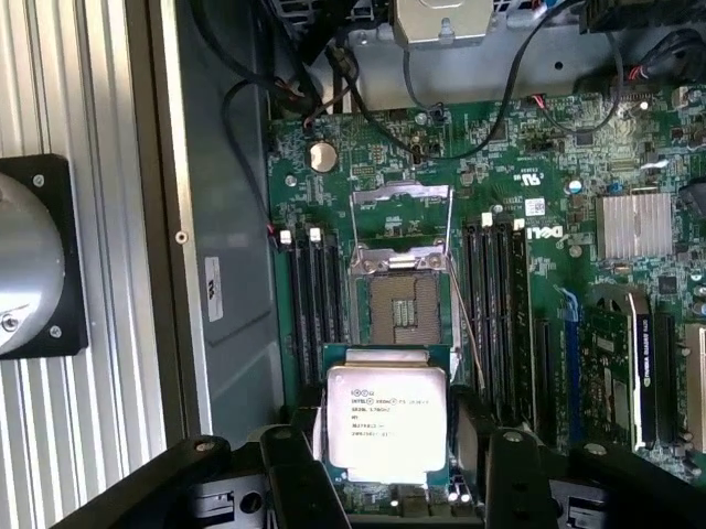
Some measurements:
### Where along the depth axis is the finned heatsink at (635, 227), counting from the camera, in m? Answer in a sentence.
The z-distance from the camera to the finned heatsink at (635, 227) is 0.287 meters.

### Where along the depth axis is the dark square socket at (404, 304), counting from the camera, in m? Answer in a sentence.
The z-distance from the camera to the dark square socket at (404, 304) is 0.306 meters.

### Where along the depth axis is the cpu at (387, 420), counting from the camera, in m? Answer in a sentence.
The z-distance from the camera to the cpu at (387, 420) is 0.139 meters.

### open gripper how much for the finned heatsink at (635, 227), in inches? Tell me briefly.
In reality, the finned heatsink at (635, 227) is 1.9 inches wide.

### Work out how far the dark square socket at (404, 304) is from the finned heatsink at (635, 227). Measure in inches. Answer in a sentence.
The finned heatsink at (635, 227) lies at a distance from the dark square socket at (404, 304) of about 6.4 inches.

